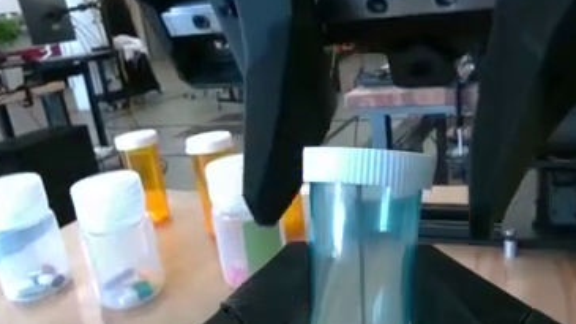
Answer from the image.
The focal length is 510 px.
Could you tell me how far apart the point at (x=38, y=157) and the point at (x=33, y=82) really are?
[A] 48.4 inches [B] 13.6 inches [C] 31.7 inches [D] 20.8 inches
[C] 31.7 inches
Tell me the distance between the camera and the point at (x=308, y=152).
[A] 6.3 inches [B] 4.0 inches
[B] 4.0 inches
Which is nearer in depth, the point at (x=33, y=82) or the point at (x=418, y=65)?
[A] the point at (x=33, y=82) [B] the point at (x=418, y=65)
[B] the point at (x=418, y=65)
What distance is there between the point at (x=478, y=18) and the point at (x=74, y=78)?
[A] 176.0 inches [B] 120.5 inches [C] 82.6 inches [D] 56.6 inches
[A] 176.0 inches
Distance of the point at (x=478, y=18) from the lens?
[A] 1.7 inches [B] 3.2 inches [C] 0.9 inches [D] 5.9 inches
[D] 5.9 inches
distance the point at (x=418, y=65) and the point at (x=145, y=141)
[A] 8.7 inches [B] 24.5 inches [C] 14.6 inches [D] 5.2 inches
[A] 8.7 inches
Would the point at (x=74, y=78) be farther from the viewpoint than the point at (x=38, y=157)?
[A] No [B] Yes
[B] Yes
